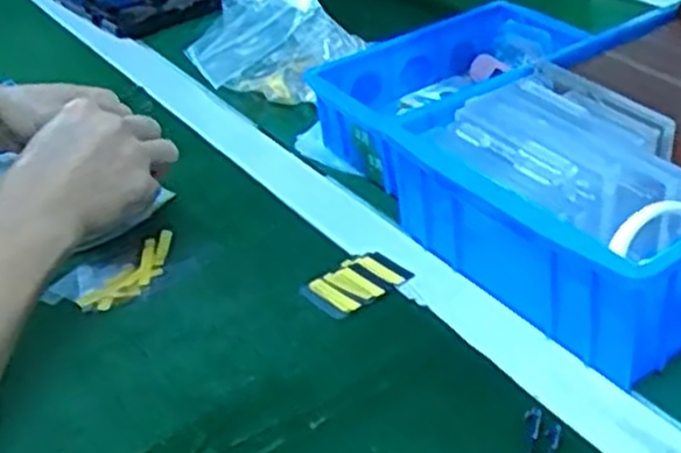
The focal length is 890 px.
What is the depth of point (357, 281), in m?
0.539
